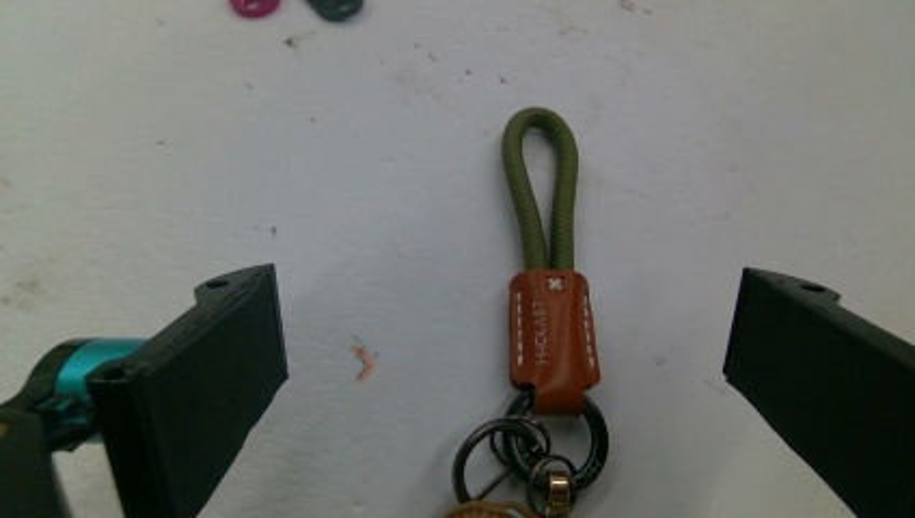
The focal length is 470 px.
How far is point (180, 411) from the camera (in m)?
0.062
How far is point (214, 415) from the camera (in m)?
0.071
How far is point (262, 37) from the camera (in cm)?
19.1
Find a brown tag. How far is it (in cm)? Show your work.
Pixel: (553, 346)
Edge pixels: (554, 270), (554, 413)
Span in the image = 413 - 270 = 143 px
Real span ≈ 3.9 cm
Depth = focal length · real span / span in the image = 470 · 3.9 / 143 = 12.8 cm
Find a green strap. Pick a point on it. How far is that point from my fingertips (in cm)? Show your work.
Where the fingertips would meet: at (500, 285), depth ≈ 11.2 cm
Green strap: at (536, 117), depth ≈ 16.8 cm
Ahead = object depth - fingertip depth = 16.8 - 11.2 = 5.6 cm
Right of the fingertips ≈ 1.8 cm
Down from the fingertips ≈ -5.7 cm
Total distance = √(ahead² + right² + down²) = √(5.6² + 1.8² + (-5.7)²) = 8.2 cm
